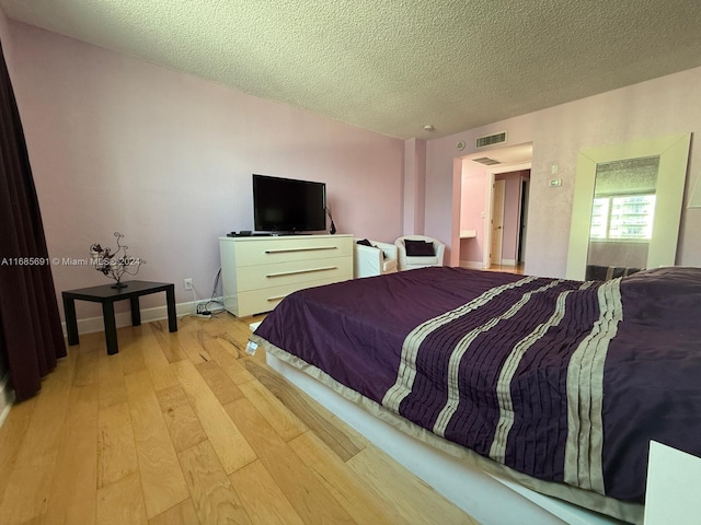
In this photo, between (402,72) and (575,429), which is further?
(402,72)

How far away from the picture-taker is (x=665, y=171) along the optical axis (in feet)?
8.95

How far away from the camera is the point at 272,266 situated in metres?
2.77

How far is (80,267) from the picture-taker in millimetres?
2279

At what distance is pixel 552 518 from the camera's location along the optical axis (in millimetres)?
697

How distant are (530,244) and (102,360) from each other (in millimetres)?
4521

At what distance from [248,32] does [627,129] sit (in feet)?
12.4

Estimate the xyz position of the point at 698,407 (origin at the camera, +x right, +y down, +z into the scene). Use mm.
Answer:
(662, 276, 531)

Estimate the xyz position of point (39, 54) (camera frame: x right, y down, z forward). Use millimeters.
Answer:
(-2277, -1530, 2045)

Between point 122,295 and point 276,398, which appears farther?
point 122,295

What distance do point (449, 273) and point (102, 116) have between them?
303cm

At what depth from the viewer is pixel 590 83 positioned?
2816 mm

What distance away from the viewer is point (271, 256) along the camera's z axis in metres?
2.75

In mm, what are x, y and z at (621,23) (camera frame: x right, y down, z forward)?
(1943, -1715, 1999)

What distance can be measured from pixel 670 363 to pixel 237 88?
11.8ft

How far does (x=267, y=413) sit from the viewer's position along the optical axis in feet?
4.33

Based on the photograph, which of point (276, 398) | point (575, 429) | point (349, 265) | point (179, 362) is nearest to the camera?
point (575, 429)

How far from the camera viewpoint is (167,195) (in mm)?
2609

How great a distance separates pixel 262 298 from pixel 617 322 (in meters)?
2.52

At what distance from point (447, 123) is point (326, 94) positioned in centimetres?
182

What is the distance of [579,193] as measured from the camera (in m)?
3.21

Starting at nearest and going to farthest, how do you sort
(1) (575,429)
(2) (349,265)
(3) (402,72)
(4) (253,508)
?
1. (1) (575,429)
2. (4) (253,508)
3. (3) (402,72)
4. (2) (349,265)

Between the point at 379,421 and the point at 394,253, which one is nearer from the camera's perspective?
the point at 379,421
